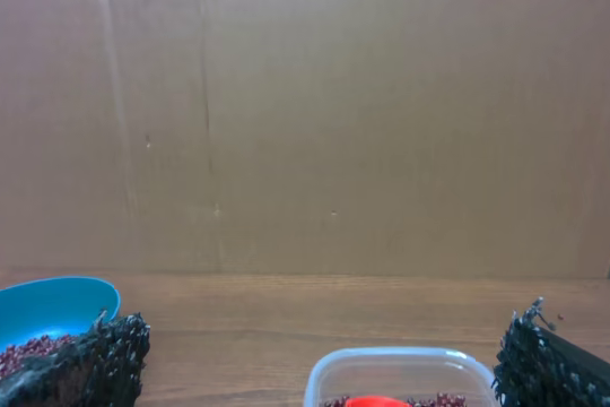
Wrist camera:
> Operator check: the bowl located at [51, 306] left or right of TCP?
Left
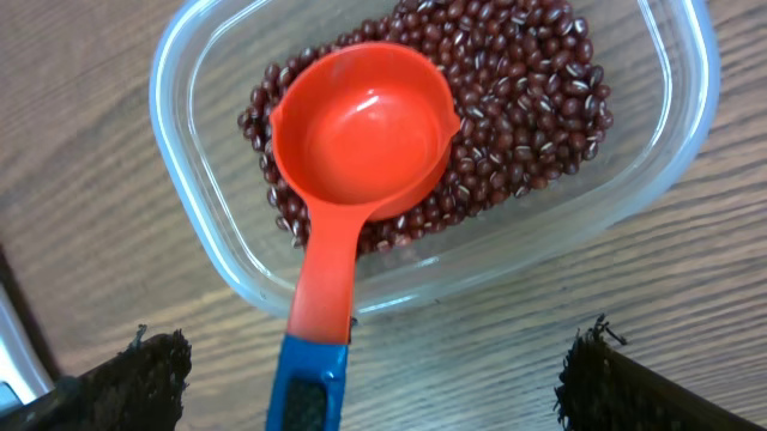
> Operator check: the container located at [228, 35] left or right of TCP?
Left
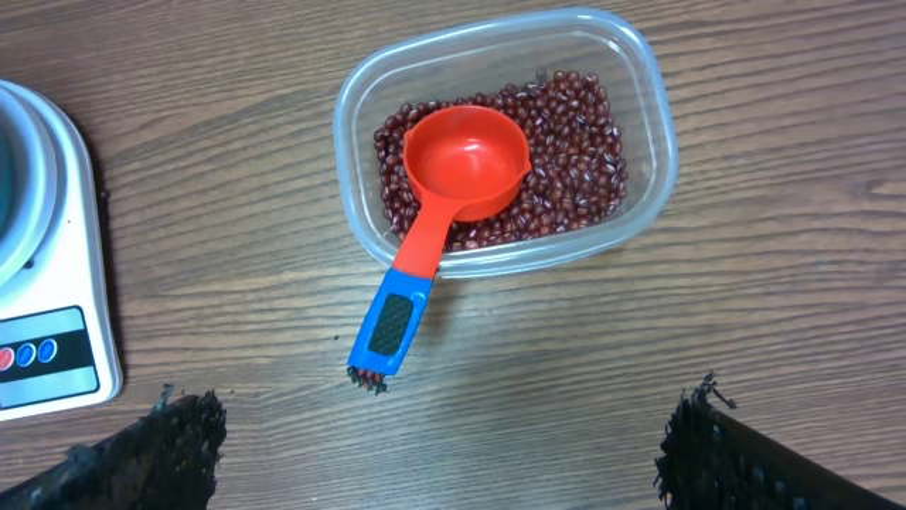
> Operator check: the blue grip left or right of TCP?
Left
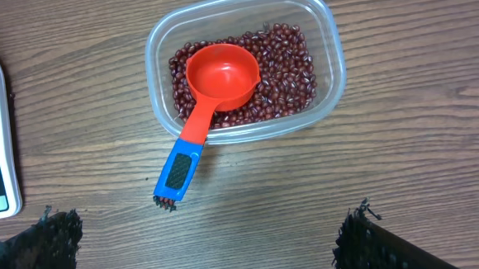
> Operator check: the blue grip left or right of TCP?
Left
